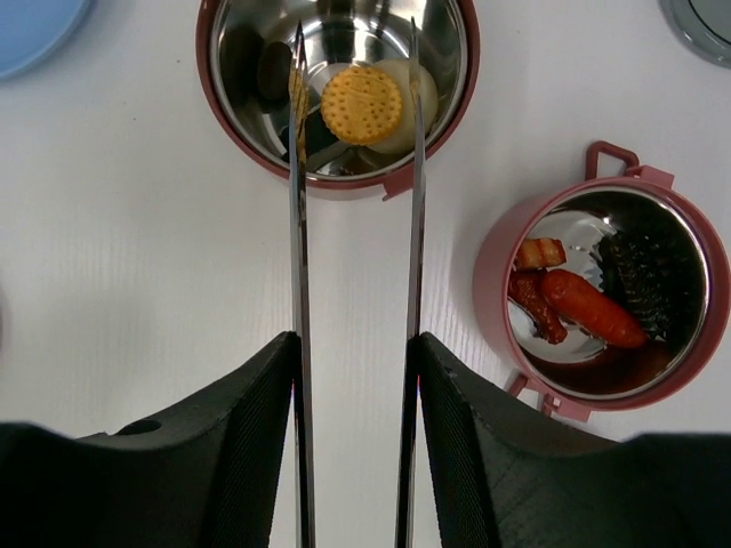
Q: Compute the lateral displacement of the food at (x=361, y=105) from the center of the fingertips. [millimeters] Reply in plain English.
A: Close to 2 mm right.
Q: Determine the axial distance between the fingertips and the blue plate at (x=34, y=25). [millimeters] Reply in plain English.
A: Around 246 mm forward.
Q: Need to know: does aligning with the blue plate at (x=34, y=25) require a leftward move of the jaws? Return a boolean.
A: True
Q: From the fingertips, how far forward (along the gripper axis) is the food at (x=361, y=105) in millimeters? Reply in plain English.
A: Something like 165 mm.
